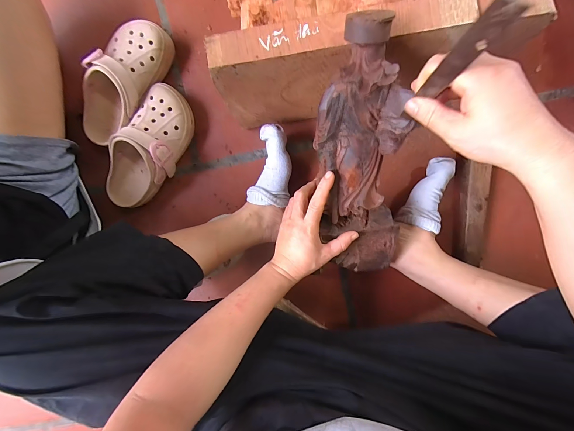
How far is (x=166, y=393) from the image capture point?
0.850 ft

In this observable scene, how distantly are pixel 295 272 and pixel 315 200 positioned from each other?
4.11 inches

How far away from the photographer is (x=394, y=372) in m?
0.330

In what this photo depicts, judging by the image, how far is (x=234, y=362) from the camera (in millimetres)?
323

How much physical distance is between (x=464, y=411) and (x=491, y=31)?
371 millimetres

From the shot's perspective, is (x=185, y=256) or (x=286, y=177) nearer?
(x=185, y=256)

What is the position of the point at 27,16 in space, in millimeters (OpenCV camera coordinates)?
(-435, -334, 447)

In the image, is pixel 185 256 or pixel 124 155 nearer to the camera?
pixel 185 256

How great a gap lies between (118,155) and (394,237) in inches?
20.66

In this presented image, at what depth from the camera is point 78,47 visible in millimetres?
514

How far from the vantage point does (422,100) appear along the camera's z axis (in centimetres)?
25.6

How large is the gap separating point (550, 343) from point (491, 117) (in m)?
0.305

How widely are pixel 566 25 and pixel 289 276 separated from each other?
26.17 inches

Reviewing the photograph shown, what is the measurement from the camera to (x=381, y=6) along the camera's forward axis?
0.999ft

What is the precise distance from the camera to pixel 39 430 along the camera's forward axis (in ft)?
2.130

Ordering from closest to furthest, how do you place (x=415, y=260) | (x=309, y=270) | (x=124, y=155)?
(x=309, y=270) < (x=415, y=260) < (x=124, y=155)

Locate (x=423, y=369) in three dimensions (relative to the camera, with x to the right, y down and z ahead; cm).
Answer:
(17.2, 19.3, 33.5)

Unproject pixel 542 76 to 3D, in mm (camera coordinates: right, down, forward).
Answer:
(488, -266, 510)

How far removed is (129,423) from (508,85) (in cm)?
42.3

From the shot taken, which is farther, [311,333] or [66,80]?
[66,80]

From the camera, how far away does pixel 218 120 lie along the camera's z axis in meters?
0.536

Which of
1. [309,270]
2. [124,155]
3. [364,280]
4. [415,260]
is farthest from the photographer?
[364,280]

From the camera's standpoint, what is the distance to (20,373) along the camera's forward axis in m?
0.289
